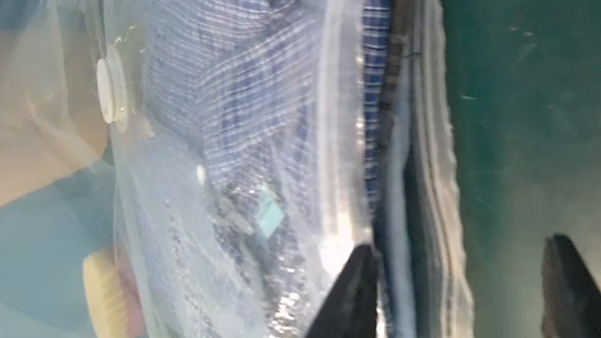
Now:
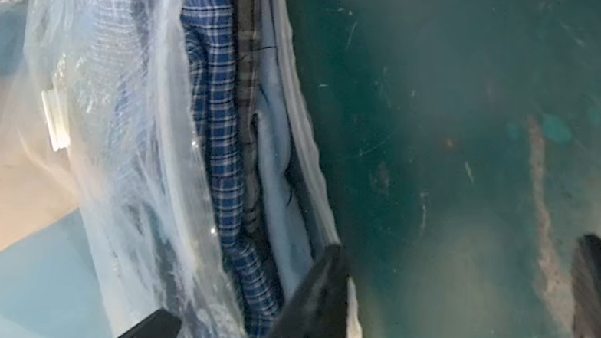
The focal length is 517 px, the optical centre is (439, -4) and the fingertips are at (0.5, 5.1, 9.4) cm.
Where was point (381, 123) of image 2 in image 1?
[547, 144]
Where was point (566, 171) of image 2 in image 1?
out of view
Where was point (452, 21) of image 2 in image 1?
out of view
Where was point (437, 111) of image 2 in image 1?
out of view
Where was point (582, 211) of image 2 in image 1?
out of view
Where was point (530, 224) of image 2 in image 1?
out of view
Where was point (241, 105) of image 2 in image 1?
[384, 108]
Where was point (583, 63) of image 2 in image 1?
out of view
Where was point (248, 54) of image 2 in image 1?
[396, 58]
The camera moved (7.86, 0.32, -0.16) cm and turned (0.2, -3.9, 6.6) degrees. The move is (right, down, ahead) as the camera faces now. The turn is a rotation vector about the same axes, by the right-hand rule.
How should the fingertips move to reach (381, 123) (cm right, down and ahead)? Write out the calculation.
In image 1: (547, 144)
Lens distortion: small
Without the rotation = (547, 144) rotated by (-0.2, 3.9, -6.6) degrees = (601, 133)
Disparity in x = 601 − 381 = 220 px
Pixels from centre = 601 − 439 = 162 px
Depth = (focal length × move right − pixels from centre × move ahead) ÷ disparity = (517 × 7.86 − 162 × (-0.16)) ÷ 220 = (4063.62 − (-25.92)) ÷ 220 = 4089.54 ÷ 220 = 18.6 cm
Right of the camera ≈ -2.1 cm
Down from the camera ≈ 4.3 cm
From the fingertips = (right, down, depth) − fingertips = (-2.1, 4.3, 18.6) − (0.5, 5.1, 9.4) = (-2.6, -0.8, 9.2) cm
If I closed now, would that point be between the fingertips? no
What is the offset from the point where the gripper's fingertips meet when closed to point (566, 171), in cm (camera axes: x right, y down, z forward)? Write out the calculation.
In image 1: out of view, so can't triangulate
Estimated depth ≈ 12.9 cm
Right of the camera ≈ 3.2 cm
Down from the camera ≈ 4.1 cm
From the fingertips = (right, down, depth) − fingertips = (3.2, 4.1, 12.9) − (0.5, 5.1, 9.4) = (2.7, -1.0, 3.5) cm
If I closed now, would that point be between the fingertips? no
